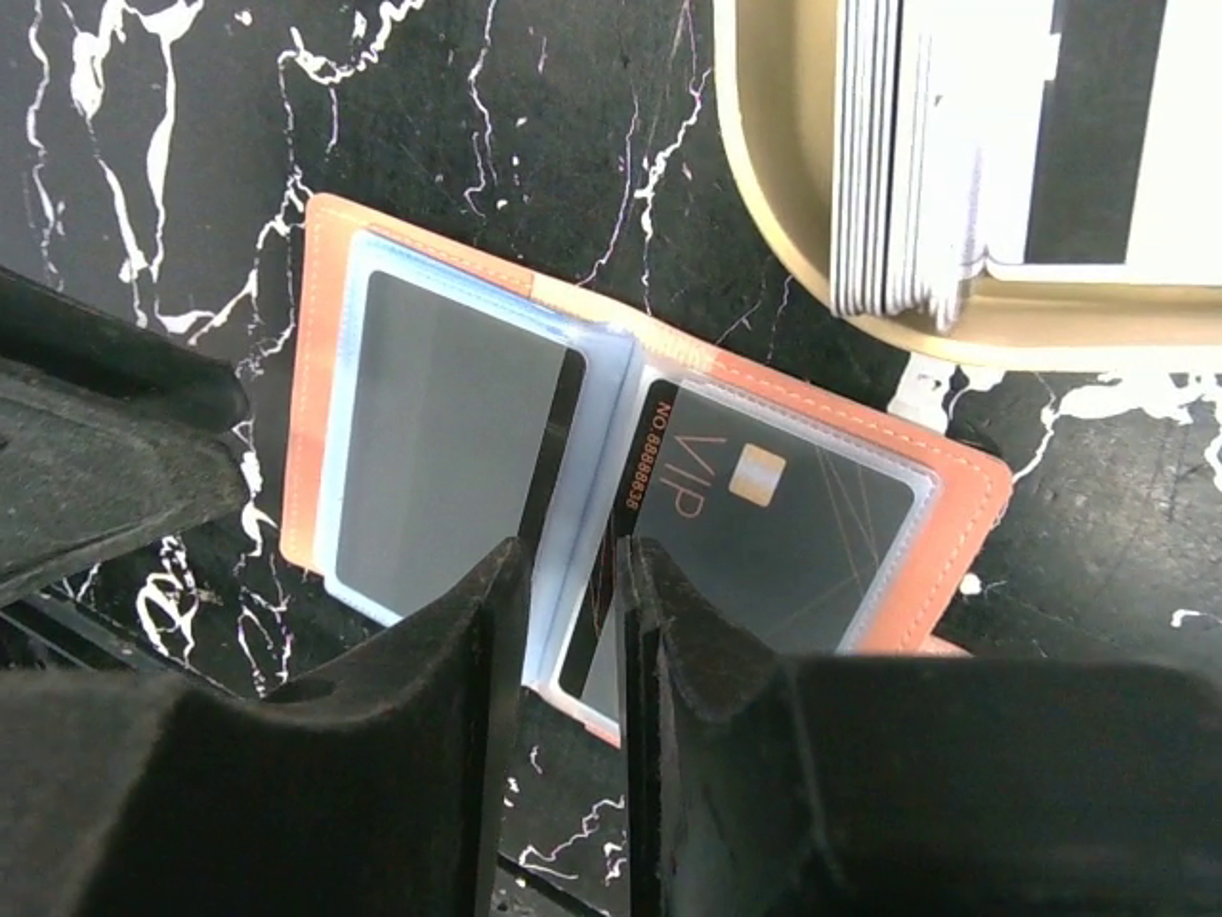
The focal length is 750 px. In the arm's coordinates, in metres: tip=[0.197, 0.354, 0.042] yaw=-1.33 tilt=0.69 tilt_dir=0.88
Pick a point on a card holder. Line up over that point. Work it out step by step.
Card holder: at (829, 520)
Where the gripper would land: (601, 524)
Offset right in the image: about 0.047 m
Offset up in the image: about 0.010 m
Image right, in the arm's axes = (cos(yaw), sin(yaw)) = (cos(-1.33), sin(-1.33)) = (0.238, -0.971)
Image up, in the arm's axes = (-sin(yaw), cos(yaw)) = (0.971, 0.238)
Move = offset right * image right + offset up * image up = 0.047 * (0.238, -0.971) + 0.010 * (0.971, 0.238) = (0.021, -0.043) m
Target = tip + move = (0.197, 0.354) + (0.021, -0.043) = (0.218, 0.311) m
Distance to move = sqrt(0.021^2 + (-0.043)^2) = 0.048 m
Lined up before moving (within 0.02 m)? 0.048 >= 0.02, so no
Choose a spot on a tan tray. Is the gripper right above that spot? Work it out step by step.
Tan tray: at (774, 42)
Where the gripper would land: (601, 524)
Offset right in the image: about 0.036 m
Offset up in the image: about 0.086 m
Image right, in the arm's axes = (cos(yaw), sin(yaw)) = (cos(-1.33), sin(-1.33)) = (0.238, -0.971)
Image up, in the arm's axes = (-sin(yaw), cos(yaw)) = (0.971, 0.238)
Move = offset right * image right + offset up * image up = 0.036 * (0.238, -0.971) + 0.086 * (0.971, 0.238) = (0.092, -0.014) m
Target = tip + move = (0.197, 0.354) + (0.092, -0.014) = (0.289, 0.340) m
Distance to move = sqrt(0.092^2 + (-0.014)^2) = 0.093 m
Lined up (within 0.02 m)? 0.093 >= 0.02, so no
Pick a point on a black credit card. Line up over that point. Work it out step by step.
Black credit card: at (774, 520)
Where the gripper would land: (601, 524)
Offset right in the image: about 0.037 m
Offset up in the image: about 0.007 m
Image right, in the arm's axes = (cos(yaw), sin(yaw)) = (cos(-1.33), sin(-1.33)) = (0.238, -0.971)
Image up, in the arm's axes = (-sin(yaw), cos(yaw)) = (0.971, 0.238)
Move = offset right * image right + offset up * image up = 0.037 * (0.238, -0.971) + 0.007 * (0.971, 0.238) = (0.016, -0.034) m
Target = tip + move = (0.197, 0.354) + (0.016, -0.034) = (0.213, 0.320) m
Distance to move = sqrt(0.016^2 + (-0.034)^2) = 0.038 m
Lined up before moving (within 0.02 m)? 0.038 >= 0.02, so no
